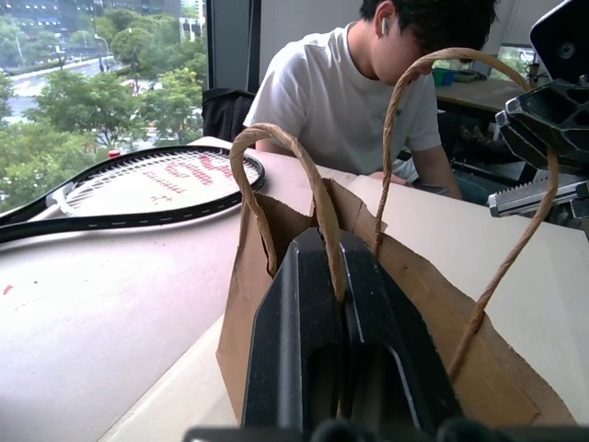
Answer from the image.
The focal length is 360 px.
distance from the spot at pixel 386,287 to the spot at pixel 365,42 (meters)? Return JSON.
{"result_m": 0.773}
distance from the spot at pixel 50,255 to the spot at pixel 459,14 (meters)? Return JSON.
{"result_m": 0.657}
distance from the spot at pixel 96,386 to the spot at pixel 103,282 (meters)? Return JSON.
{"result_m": 0.115}
Relative to the camera, is the spot at pixel 50,255 farther off than the spot at pixel 386,287? Return JSON.
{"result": true}
Is the spot at pixel 16,424 set back farther from the camera than the spot at pixel 365,42? Return JSON.
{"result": false}
camera to the spot at pixel 96,386 distance pls
Report lengths in meters. Return JSON.
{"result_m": 0.259}
How far is the spot at pixel 103,282 from where the picture was taken (meters)? Return JSON.
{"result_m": 0.348}
Distance of the spot at pixel 459,14 from the lens (meters)? Return JSON.
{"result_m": 0.568}
